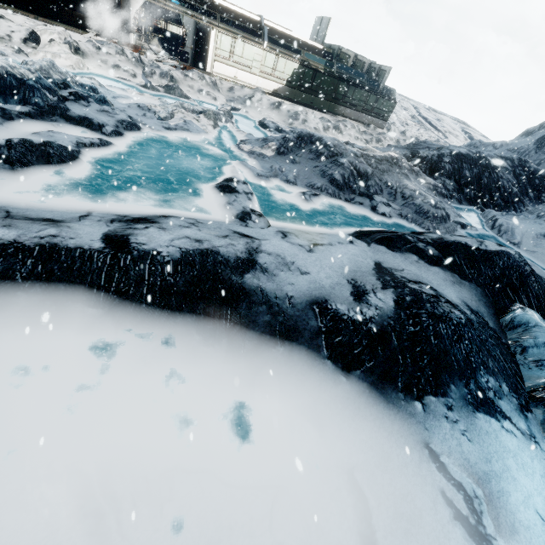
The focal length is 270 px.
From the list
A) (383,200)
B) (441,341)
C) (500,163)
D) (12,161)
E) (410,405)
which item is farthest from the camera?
(500,163)

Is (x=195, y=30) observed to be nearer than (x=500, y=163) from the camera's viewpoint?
Yes

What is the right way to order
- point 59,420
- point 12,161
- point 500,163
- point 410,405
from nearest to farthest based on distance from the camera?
point 59,420 → point 410,405 → point 12,161 → point 500,163

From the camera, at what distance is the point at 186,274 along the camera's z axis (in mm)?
4578

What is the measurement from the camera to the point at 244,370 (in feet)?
13.1

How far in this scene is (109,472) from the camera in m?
2.78

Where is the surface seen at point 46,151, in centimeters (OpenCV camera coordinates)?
(-527, -283, 635)

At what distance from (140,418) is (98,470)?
576mm

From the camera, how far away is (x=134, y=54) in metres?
16.8

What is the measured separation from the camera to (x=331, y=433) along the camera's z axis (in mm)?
3678

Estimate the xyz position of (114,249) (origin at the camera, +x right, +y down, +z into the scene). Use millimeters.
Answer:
(-2588, -370, 4465)

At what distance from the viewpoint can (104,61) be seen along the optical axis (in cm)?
1553

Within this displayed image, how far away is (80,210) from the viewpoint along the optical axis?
5.45 meters

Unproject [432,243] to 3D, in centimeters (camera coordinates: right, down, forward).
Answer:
(477, -85, 813)

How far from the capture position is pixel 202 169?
9680 mm

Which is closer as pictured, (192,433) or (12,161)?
(192,433)

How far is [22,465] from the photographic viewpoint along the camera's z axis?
2648 mm

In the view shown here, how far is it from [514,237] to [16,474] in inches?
727

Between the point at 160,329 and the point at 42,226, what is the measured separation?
2.68 m

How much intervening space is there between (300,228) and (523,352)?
5789 millimetres

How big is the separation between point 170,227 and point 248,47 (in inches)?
896

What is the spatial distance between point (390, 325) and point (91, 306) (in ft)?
16.0

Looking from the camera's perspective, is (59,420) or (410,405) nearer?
(59,420)
